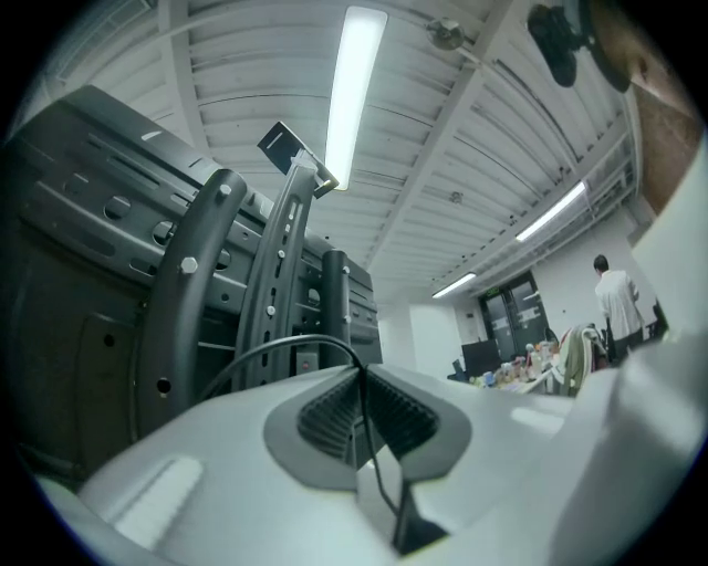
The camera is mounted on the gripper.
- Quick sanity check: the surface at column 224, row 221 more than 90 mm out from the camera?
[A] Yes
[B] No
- [A]
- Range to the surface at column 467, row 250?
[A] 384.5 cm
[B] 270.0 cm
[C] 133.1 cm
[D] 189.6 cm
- [B]
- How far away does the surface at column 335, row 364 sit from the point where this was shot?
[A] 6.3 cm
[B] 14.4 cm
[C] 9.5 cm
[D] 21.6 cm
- [D]
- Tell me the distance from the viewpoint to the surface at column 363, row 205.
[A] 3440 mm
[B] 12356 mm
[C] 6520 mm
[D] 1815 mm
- [D]
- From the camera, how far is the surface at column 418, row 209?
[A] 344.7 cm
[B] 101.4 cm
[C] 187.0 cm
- [C]
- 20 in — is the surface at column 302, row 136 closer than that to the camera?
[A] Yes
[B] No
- [B]
